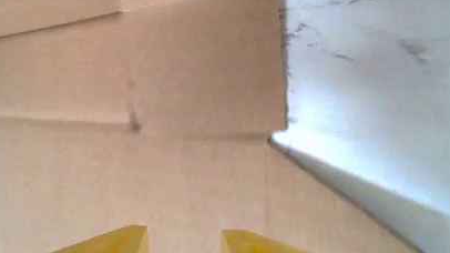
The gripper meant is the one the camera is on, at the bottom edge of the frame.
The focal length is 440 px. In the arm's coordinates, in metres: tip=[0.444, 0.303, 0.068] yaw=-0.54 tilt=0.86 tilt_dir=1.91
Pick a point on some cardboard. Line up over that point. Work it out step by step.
Cardboard: at (26, 188)
Spot straight below the gripper: (292, 212)
Offset right in the image ≈ -0.154 m
Offset up in the image ≈ -0.012 m (measured in the arm's xy plane; from this camera angle, the point appears above the landing spot)
Image right, in the arm's axes = (cos(yaw), sin(yaw)) = (cos(-0.54), sin(-0.54)) = (0.858, -0.514)
Image up, in the arm's axes = (-sin(yaw), cos(yaw)) = (0.514, 0.858)
Move = offset right · image right + offset up · image up = -0.154 · (0.858, -0.514) + (-0.012) · (0.514, 0.858) = (-0.138, 0.069) m
Target = tip + move = (0.444, 0.303) + (-0.138, 0.069) = (0.306, 0.372) m
Distance to move = √((-0.138)² + 0.069²) = 0.154 m
Lined up already (within 0.02 m)? 0.154 ≥ 0.02, so no
